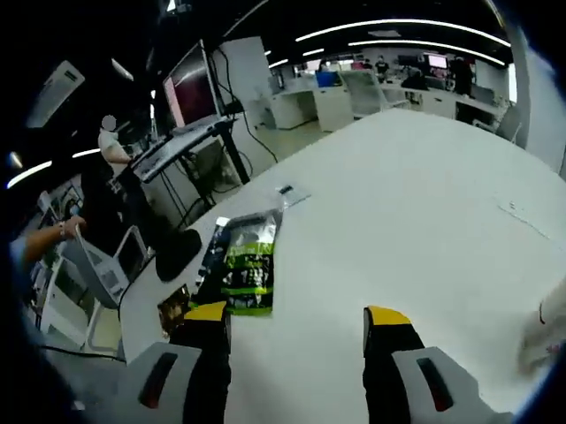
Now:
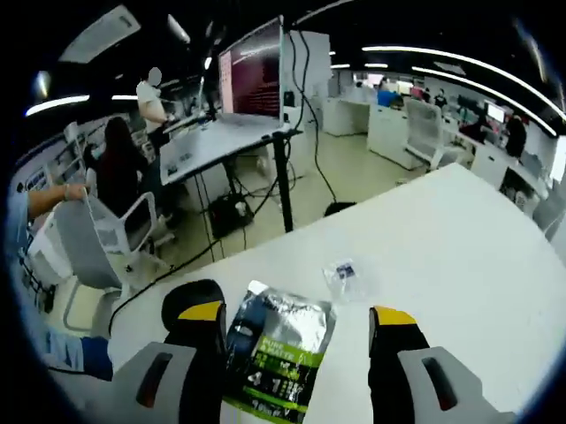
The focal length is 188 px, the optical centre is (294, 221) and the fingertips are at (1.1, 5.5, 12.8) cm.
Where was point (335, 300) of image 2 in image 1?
[280, 207]
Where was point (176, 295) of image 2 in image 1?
[166, 249]
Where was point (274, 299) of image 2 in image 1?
[236, 222]
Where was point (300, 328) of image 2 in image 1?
[256, 231]
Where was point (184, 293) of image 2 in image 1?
[171, 244]
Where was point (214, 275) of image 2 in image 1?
[193, 227]
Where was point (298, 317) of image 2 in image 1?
[254, 226]
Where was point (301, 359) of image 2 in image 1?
[260, 249]
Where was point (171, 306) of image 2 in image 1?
[164, 263]
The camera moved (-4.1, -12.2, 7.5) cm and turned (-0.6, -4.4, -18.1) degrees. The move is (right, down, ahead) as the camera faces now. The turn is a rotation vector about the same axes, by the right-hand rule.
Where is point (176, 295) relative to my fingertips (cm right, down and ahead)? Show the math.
In image 1: (166, 249)
Lens distortion: too large to triangulate
Depth by eye: about 19.2 cm
Right of the camera: about -15.2 cm
Down from the camera: about 9.5 cm
From the fingertips = (right, down, depth) - fingertips = (-15.2, 9.5, 19.2) - (1.1, 5.5, 12.8) = (-16.3, 4.0, 6.4) cm
Would the fingertips close on that exact spot? no
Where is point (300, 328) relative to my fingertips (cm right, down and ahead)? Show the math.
In image 1: (256, 231)
Lens distortion: too large to triangulate
Depth by eye: about 18.7 cm
Right of the camera: about 0.6 cm
Down from the camera: about 12.0 cm
From the fingertips = (right, down, depth) - fingertips = (0.6, 12.0, 18.7) - (1.1, 5.5, 12.8) = (-0.5, 6.5, 5.9) cm
Would the fingertips close on that exact spot? no
